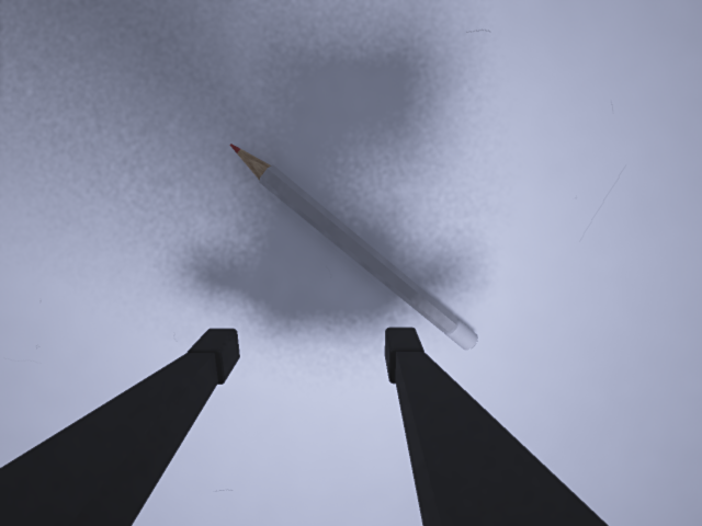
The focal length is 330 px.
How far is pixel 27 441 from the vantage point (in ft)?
0.57

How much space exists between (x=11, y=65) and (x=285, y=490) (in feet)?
0.80

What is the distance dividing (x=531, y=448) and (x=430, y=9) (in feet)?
0.74

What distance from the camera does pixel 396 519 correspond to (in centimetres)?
19.1

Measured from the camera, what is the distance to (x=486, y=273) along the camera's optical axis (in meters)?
0.16

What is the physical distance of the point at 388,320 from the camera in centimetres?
16.7

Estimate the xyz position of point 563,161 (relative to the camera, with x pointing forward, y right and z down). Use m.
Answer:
(0.155, 0.100, -0.048)

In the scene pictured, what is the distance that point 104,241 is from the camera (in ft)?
0.51

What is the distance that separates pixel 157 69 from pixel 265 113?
0.05m

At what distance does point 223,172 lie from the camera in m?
0.15

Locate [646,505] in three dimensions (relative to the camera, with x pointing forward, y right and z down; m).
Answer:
(0.194, 0.174, 0.143)

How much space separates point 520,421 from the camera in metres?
0.18

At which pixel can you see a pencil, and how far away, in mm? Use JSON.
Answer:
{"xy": [359, 250], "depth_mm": 150}

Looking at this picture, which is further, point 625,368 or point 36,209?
point 625,368

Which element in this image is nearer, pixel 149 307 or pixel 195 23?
pixel 195 23

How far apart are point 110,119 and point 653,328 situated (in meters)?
0.28

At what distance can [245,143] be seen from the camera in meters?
0.15
